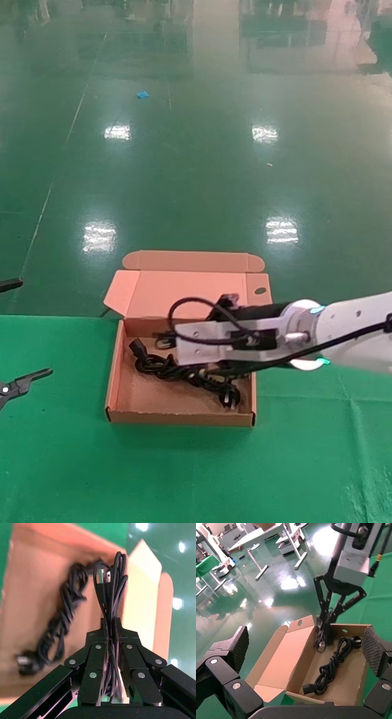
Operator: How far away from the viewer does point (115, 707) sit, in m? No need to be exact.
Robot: 0.07m
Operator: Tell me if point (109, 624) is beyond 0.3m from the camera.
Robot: No
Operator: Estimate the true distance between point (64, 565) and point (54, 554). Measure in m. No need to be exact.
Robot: 0.02m
